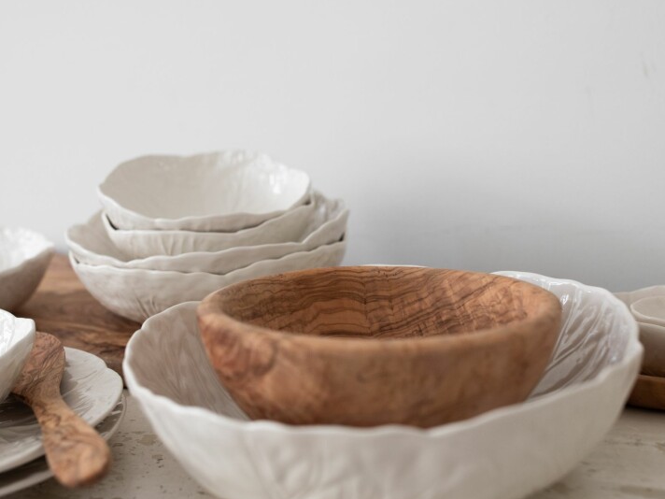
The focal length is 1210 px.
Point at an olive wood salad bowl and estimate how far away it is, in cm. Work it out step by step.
Pixel: (377, 345)
Endpoints: (206, 348), (557, 336)
Span in pixels = √((557 − 206)² + (348 − 336)²) = 351 px
Real span ≈ 20.1 cm
Distance from the camera = focal length × real span / span in pixels = 1210 × 20.1 / 351 = 69.3 cm
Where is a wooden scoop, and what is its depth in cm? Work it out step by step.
Pixel: (59, 419)
Endpoints: (36, 333), (87, 484)
Span in pixels = √((87 − 36)² + (484 − 333)²) = 159 px
Real span ≈ 9.9 cm
Distance from the camera = focal length × real span / span in pixels = 1210 × 9.9 / 159 = 75.3 cm
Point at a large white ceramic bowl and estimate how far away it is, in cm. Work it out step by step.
Pixel: (389, 455)
Endpoints: (168, 444), (616, 414)
Span in pixels = √((616 − 168)² + (444 − 414)²) = 449 px
Real span ≈ 24.2 cm
Distance from the camera = focal length × real span / span in pixels = 1210 × 24.2 / 449 = 65.2 cm
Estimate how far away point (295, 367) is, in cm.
67.1
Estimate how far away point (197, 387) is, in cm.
82.0
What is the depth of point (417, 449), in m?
0.62
